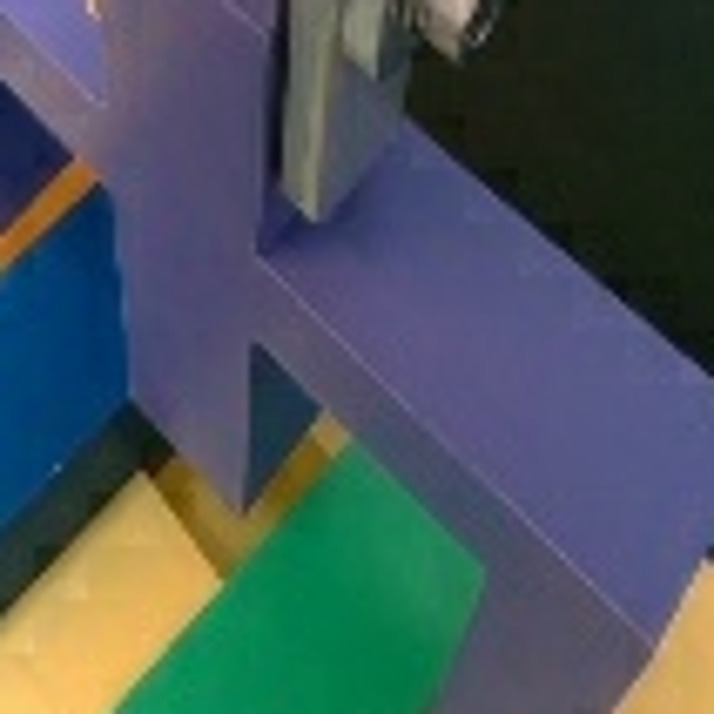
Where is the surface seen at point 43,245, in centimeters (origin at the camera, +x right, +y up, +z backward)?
(-6.8, 1.8, -22.2)

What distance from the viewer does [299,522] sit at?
0.683 feet

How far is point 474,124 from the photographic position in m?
0.338

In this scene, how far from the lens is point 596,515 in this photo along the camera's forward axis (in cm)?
14.3

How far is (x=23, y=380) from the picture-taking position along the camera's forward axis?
0.691 ft

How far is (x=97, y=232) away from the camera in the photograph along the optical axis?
0.225 m

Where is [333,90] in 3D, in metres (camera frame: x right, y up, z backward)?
(-0.003, 0.024, -0.126)

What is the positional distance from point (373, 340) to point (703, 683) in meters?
0.120

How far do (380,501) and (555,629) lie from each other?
0.211 feet

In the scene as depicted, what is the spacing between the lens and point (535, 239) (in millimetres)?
159

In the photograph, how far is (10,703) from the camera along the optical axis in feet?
0.699

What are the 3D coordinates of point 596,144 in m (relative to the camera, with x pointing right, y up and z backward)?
(0.066, 0.045, -0.309)

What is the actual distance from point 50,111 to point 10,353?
0.054 meters

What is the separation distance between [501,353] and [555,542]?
0.069 ft

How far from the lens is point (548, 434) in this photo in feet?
0.482

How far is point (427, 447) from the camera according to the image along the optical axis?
0.485 feet

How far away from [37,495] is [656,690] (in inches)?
5.14
